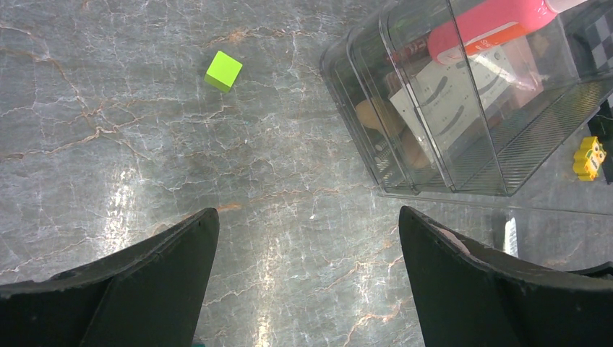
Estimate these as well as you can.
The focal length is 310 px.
- In photo terms, if a rope tied to the pink bottle located at [499, 21] is pulled rightwards, does the pink bottle located at [499, 21] move toward the centre or away from the centre?
- away from the centre
- If this photo were rotated 180 degrees, which side of the lime green square would the pink bottle located at [499, 21] be on: left or right?
- left
